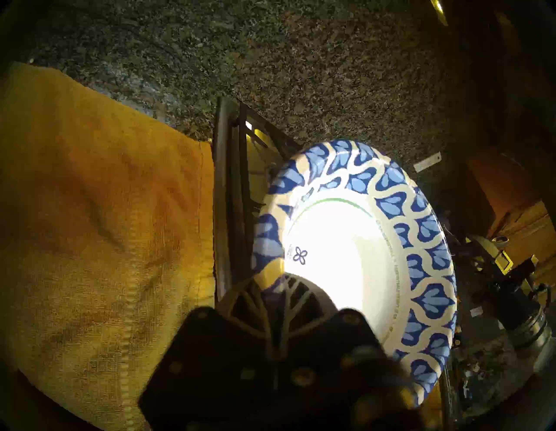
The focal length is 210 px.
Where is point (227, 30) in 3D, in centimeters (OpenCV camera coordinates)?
(-8.9, -33.2, 32.7)

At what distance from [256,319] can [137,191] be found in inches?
7.71

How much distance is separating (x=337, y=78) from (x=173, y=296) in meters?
0.517

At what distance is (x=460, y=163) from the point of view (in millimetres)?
812

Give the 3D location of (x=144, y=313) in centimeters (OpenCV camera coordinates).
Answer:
(-11.4, 8.4, 16.6)

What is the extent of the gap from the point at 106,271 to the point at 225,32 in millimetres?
417

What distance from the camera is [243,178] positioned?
0.326m

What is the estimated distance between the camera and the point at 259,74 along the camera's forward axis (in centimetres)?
41.5

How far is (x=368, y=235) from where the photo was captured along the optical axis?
0.198 meters

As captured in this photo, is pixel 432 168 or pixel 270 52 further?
pixel 432 168

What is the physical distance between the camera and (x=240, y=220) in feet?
0.941

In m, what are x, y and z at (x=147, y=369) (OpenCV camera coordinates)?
(-0.106, 0.125, 0.146)

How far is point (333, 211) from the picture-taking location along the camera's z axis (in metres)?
0.184

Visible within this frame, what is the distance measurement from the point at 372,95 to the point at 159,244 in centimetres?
56.6

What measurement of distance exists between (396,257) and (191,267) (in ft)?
0.685

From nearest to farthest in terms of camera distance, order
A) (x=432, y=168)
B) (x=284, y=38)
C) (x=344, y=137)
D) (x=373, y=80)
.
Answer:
(x=284, y=38) → (x=373, y=80) → (x=344, y=137) → (x=432, y=168)

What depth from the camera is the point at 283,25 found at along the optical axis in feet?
1.094

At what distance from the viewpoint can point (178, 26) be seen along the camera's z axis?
30.2 centimetres

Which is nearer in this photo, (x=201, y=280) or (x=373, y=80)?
(x=201, y=280)

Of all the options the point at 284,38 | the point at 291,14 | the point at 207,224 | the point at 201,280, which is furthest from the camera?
the point at 284,38

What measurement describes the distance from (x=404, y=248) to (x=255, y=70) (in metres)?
0.427

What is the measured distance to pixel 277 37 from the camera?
1.157 ft

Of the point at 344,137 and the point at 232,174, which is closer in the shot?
the point at 232,174
